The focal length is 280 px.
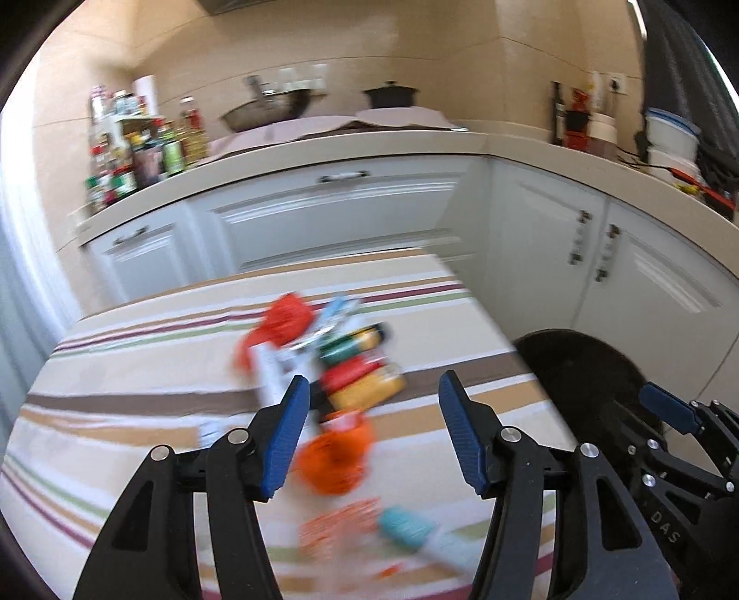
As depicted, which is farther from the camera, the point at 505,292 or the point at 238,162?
the point at 505,292

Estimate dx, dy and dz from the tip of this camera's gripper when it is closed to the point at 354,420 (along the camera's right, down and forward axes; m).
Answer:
(-0.012, 0.037, 0.044)

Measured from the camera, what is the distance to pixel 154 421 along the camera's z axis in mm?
194

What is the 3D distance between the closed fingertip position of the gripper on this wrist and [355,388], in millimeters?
75

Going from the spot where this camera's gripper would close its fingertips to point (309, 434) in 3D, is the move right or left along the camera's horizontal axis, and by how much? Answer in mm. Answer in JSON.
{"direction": "left", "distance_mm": 45}

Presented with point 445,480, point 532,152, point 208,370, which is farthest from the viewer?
point 532,152

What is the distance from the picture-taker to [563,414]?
1.195 ft

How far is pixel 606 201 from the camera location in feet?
1.176

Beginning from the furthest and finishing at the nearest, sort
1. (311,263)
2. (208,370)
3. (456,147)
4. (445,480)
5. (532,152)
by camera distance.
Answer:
(456,147) > (532,152) > (311,263) > (208,370) > (445,480)

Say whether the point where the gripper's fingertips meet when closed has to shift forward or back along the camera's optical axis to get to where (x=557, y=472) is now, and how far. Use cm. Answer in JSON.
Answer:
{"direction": "back", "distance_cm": 7.1}

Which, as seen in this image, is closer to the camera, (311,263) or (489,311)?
(311,263)

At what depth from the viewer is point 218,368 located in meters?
0.252

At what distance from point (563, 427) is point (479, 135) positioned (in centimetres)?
71.5

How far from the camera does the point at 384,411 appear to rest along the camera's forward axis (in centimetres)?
20.6

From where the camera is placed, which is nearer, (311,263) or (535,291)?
(311,263)

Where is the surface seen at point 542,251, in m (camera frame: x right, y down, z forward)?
(0.405, -0.140, 0.581)

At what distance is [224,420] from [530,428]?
0.802 ft

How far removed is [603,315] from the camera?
429 mm

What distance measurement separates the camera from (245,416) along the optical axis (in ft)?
0.676

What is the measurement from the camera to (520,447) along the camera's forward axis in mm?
67

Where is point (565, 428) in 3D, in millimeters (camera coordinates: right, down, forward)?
(150, 92, 170)

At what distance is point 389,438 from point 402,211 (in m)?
0.634

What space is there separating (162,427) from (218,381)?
76 millimetres

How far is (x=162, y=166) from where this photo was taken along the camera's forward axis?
631 mm

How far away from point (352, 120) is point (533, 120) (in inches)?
23.45

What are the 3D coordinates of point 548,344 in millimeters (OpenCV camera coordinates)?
(254, 49, 353)

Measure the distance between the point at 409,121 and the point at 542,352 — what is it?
627mm
